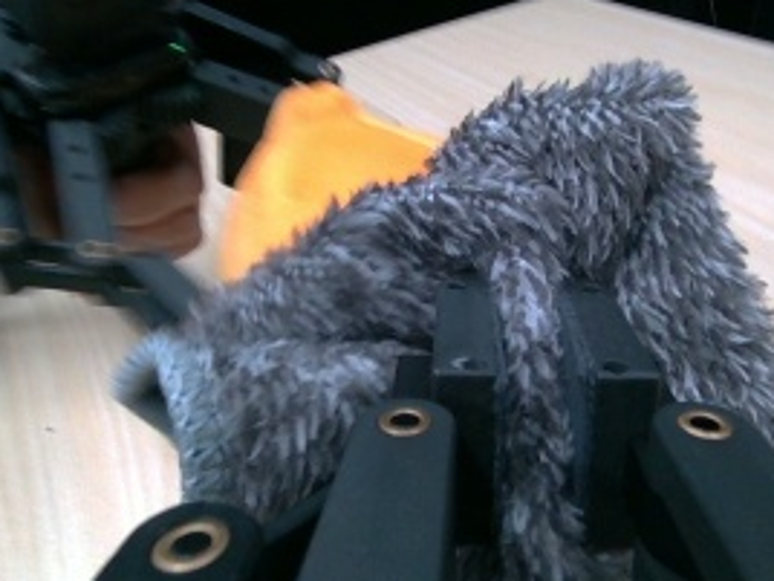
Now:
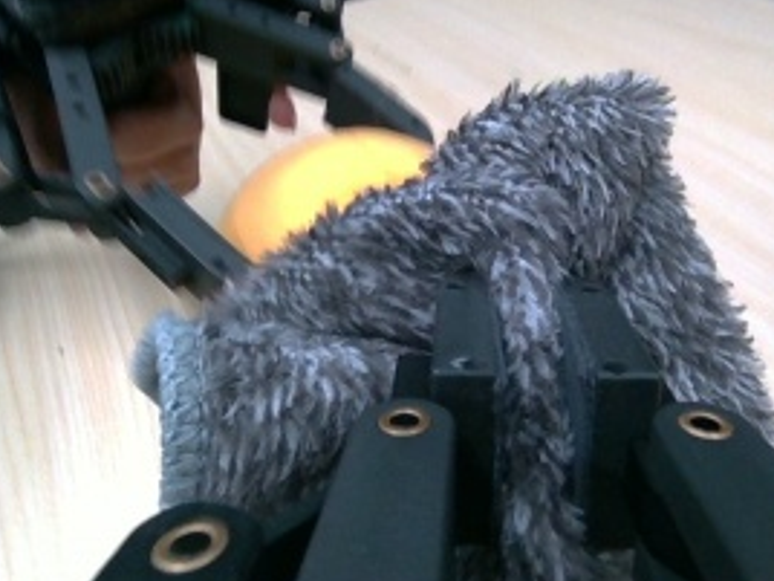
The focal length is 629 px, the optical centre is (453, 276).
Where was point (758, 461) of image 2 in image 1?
on the gripper
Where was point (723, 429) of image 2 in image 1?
on the gripper
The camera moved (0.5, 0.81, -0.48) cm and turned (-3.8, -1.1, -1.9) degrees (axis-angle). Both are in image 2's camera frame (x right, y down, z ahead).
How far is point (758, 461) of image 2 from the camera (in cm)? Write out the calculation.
Match in image 1: it moves with the camera, so can't triangulate
Depth ~ 6.3 cm
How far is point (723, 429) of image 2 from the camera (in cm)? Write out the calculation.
Match in image 1: it moves with the camera, so can't triangulate
Depth ~ 6.9 cm
